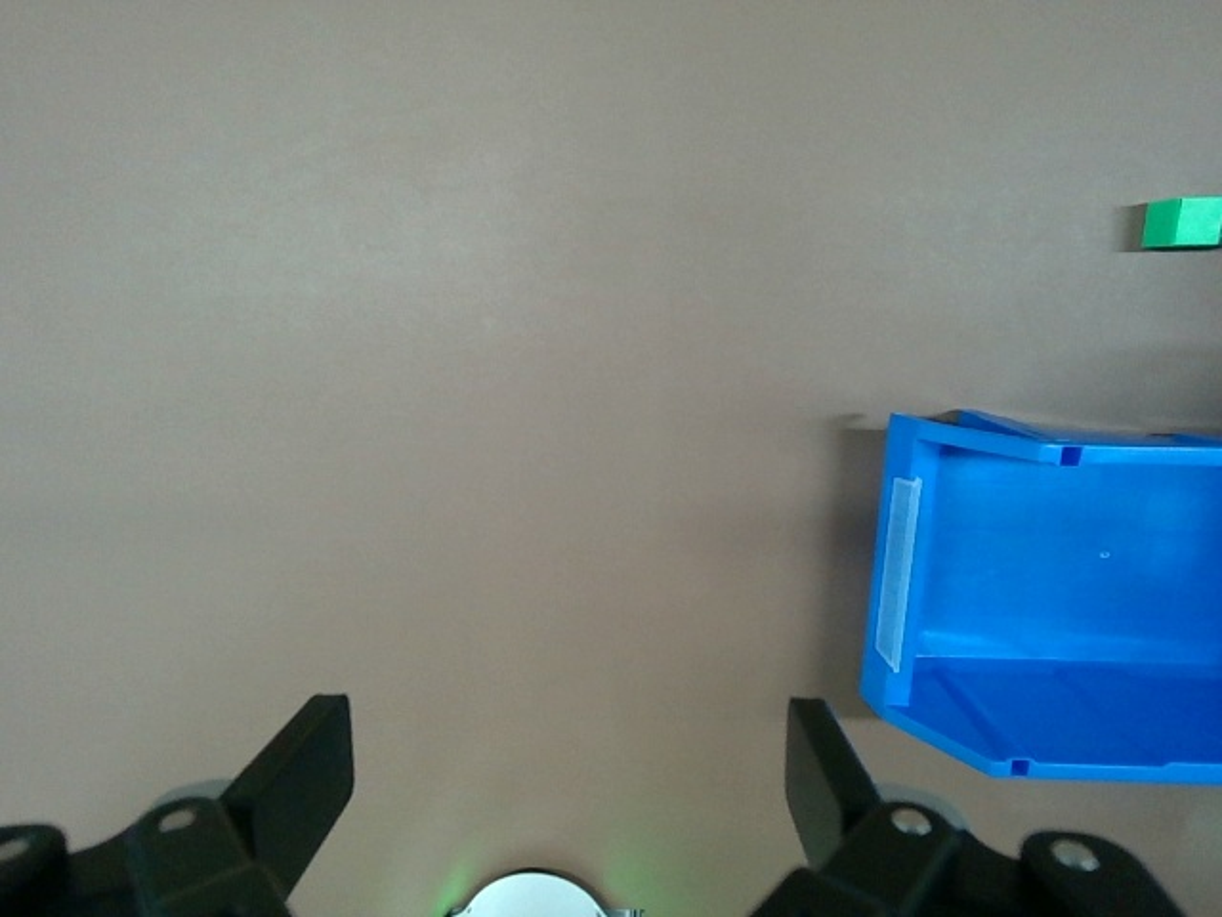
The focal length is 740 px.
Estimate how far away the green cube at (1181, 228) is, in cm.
52.4
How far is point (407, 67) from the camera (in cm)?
56.6
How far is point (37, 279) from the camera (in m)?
0.609
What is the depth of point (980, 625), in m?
0.641
